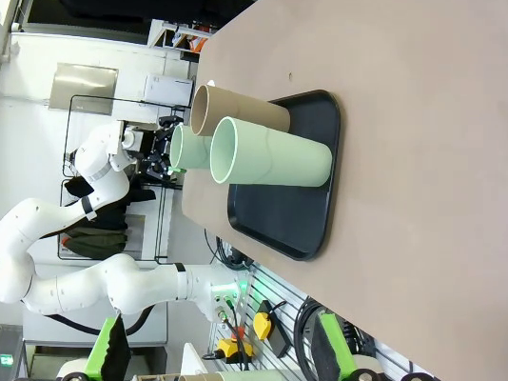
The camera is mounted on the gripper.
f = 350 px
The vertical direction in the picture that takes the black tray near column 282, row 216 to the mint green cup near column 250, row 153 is up.
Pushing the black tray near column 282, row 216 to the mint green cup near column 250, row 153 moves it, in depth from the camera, closer
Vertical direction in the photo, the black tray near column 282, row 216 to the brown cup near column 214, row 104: up.
